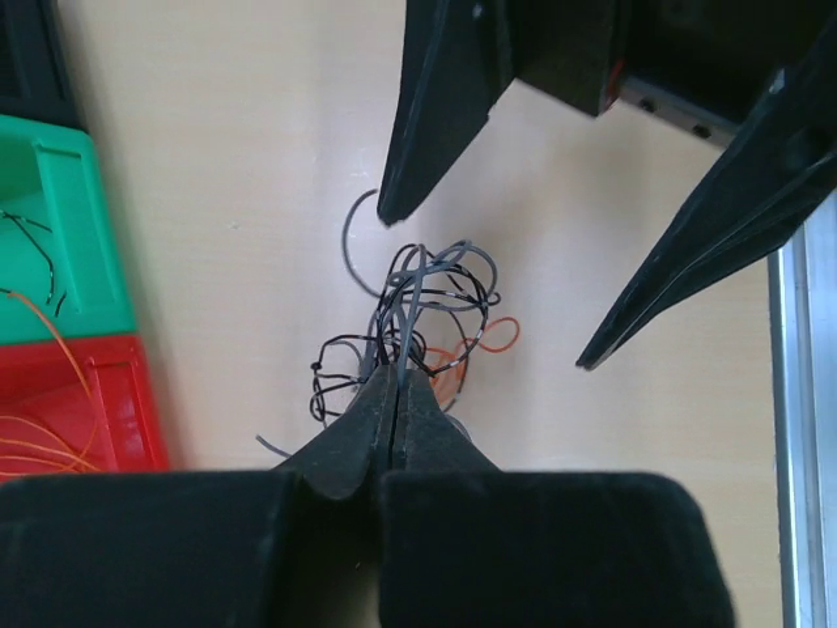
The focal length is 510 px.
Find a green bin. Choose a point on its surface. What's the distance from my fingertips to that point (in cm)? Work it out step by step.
Where the fingertips would meet: at (402, 377), depth ≈ 14.9 cm
Green bin: at (54, 208), depth ≈ 26.0 cm
Forward = object depth - fingertip depth = 26.0 - 14.9 = 11.1 cm
Right of the fingertips ≈ -18.3 cm
Down from the fingertips ≈ -7.4 cm
Distance = √(forward² + right² + down²) = √(11.1² + (-18.3)² + (-7.4)²) = 22.6 cm
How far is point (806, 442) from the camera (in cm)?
30.0
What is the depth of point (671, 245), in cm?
13.1
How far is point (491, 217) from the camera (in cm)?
31.5
